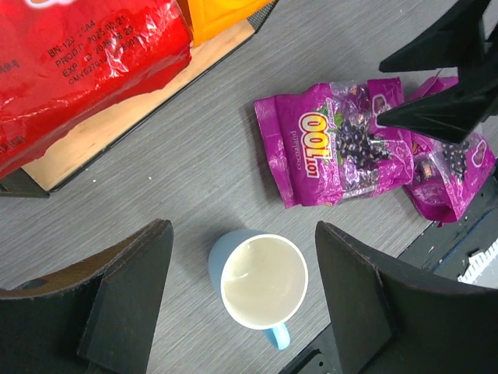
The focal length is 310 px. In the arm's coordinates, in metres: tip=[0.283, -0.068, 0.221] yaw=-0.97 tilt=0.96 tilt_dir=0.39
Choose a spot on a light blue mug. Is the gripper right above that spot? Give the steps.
Light blue mug: at (258, 270)
Where the gripper would land: (191, 212)
Offset right in the image ≈ 0.078 m
Offset up in the image ≈ -0.068 m
Image right, in the arm's axes = (cos(yaw), sin(yaw)) = (cos(-0.97), sin(-0.97)) = (0.565, -0.825)
Image up, in the arm's axes = (-sin(yaw), cos(yaw)) = (0.825, 0.565)
Move = offset right × image right + offset up × image up = 0.078 × (0.565, -0.825) + (-0.068) × (0.825, 0.565) = (-0.012, -0.103) m
Target = tip + move = (0.283, -0.068) + (-0.012, -0.103) = (0.271, -0.171) m
Distance to move = √((-0.012)² + (-0.103)²) = 0.104 m
Lined up (within 0.02 m)? 0.104 ≥ 0.02, so no
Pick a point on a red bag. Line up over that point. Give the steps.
Red bag: at (76, 58)
Where the gripper would land: (191, 212)
Offset right in the image ≈ -0.071 m
Offset up in the image ≈ 0.066 m
Image right, in the arm's axes = (cos(yaw), sin(yaw)) = (cos(-0.97), sin(-0.97)) = (0.565, -0.825)
Image up, in the arm's axes = (-sin(yaw), cos(yaw)) = (0.825, 0.565)
Move = offset right × image right + offset up × image up = -0.071 × (0.565, -0.825) + 0.066 × (0.825, 0.565) = (0.014, 0.096) m
Target = tip + move = (0.283, -0.068) + (0.014, 0.096) = (0.297, 0.028) m
Distance to move = √(0.014² + 0.096²) = 0.097 m
Lined up to begin with (within 0.02 m)? 0.097 ≥ 0.02, so no
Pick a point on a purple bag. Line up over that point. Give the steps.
Purple bag: at (329, 152)
Where the gripper would land: (191, 212)
Offset right in the image ≈ 0.138 m
Offset up in the image ≈ 0.067 m
Image right, in the arm's axes = (cos(yaw), sin(yaw)) = (cos(-0.97), sin(-0.97)) = (0.565, -0.825)
Image up, in the arm's axes = (-sin(yaw), cos(yaw)) = (0.825, 0.565)
Move = offset right × image right + offset up × image up = 0.138 × (0.565, -0.825) + 0.067 × (0.825, 0.565) = (0.133, -0.076) m
Target = tip + move = (0.283, -0.068) + (0.133, -0.076) = (0.416, -0.144) m
Distance to move = √(0.133² + (-0.076)²) = 0.153 m
Lined up to begin with (within 0.02 m)? 0.153 ≥ 0.02, so no
